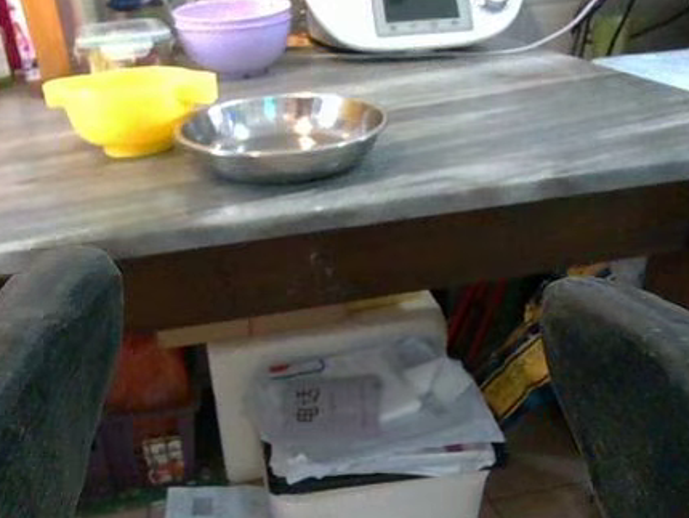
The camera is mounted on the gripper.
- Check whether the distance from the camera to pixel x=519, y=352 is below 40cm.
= nope
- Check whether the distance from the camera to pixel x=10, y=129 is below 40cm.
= nope
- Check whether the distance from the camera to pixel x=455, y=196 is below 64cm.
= yep
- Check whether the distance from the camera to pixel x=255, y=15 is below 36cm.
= nope
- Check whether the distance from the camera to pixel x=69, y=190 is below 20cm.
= nope
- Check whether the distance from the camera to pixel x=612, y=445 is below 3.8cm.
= nope
